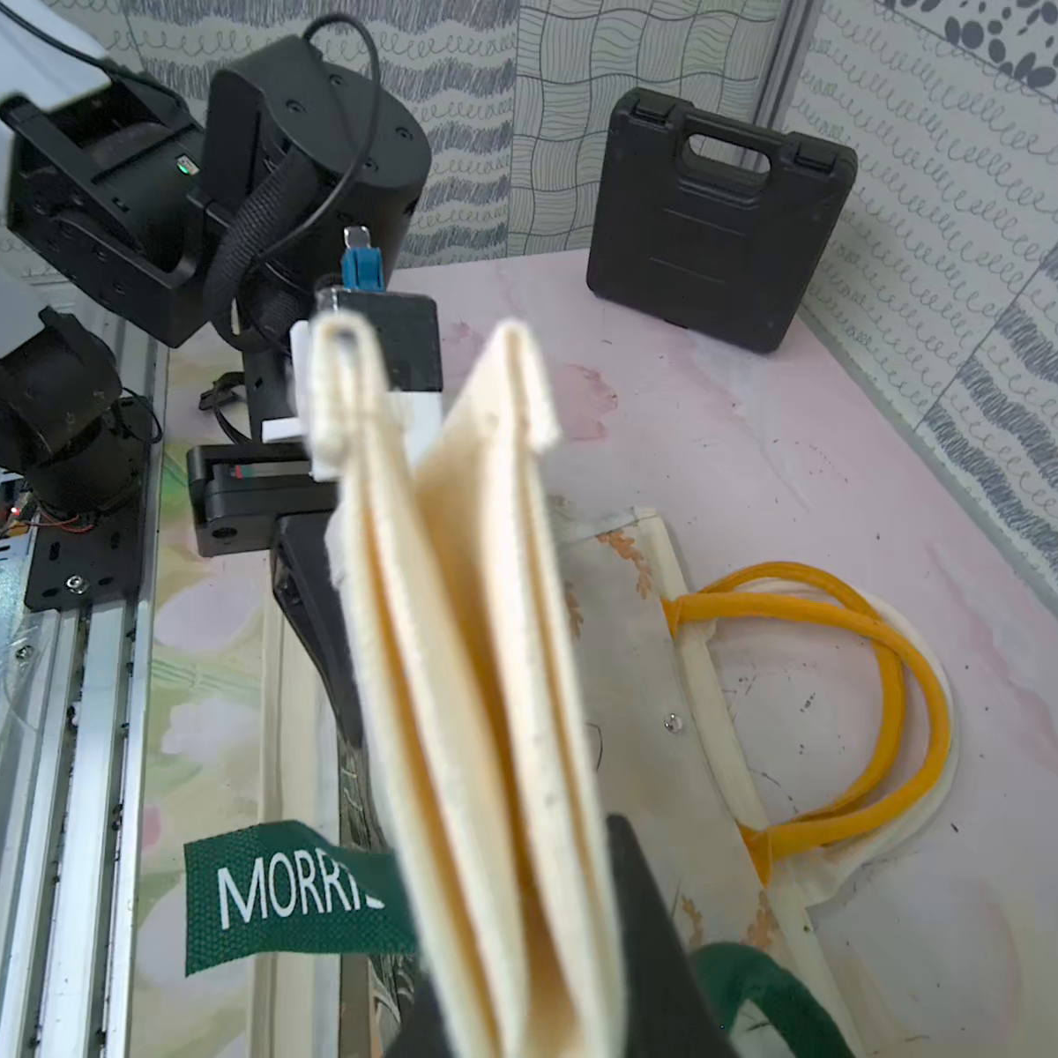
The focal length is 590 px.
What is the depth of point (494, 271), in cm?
72.7
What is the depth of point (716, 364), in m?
0.660
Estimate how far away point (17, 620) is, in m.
0.419
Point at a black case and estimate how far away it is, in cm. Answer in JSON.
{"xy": [711, 236], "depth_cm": 59.6}
